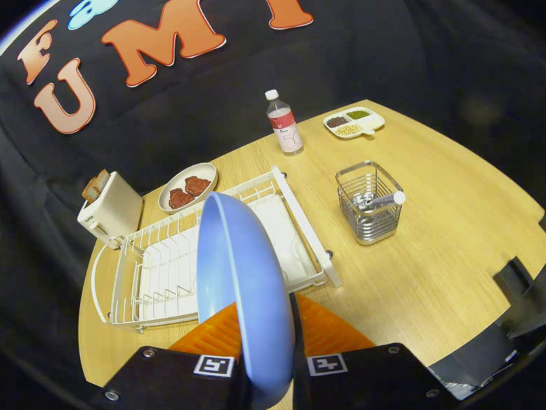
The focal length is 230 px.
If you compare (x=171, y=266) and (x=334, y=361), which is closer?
(x=334, y=361)

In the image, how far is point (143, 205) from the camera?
0.671 meters

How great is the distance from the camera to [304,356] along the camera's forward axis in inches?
2.84

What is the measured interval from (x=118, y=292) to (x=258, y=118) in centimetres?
69.6

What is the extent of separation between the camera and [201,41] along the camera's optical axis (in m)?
0.497

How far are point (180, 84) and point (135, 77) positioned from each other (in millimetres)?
159

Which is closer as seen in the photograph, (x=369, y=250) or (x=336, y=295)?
(x=336, y=295)

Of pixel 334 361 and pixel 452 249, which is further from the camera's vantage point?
pixel 452 249

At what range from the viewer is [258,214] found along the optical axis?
1.503 feet

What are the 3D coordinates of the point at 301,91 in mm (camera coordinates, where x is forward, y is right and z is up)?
(683, 96, 435)

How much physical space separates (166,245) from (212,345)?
466mm

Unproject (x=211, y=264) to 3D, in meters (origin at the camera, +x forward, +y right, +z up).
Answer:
(0.239, -0.067, -0.074)

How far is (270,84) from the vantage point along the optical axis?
0.647m

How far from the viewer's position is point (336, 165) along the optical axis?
1.602 ft

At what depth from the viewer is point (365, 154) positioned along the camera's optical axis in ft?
1.572

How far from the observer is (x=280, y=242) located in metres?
0.388

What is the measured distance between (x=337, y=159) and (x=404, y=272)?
327 millimetres

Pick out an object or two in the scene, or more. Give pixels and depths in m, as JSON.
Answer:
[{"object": "basket", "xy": [370, 211], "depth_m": 0.270}, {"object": "rack", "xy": [152, 271], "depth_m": 0.442}, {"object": "plate", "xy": [243, 292], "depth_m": 0.092}]
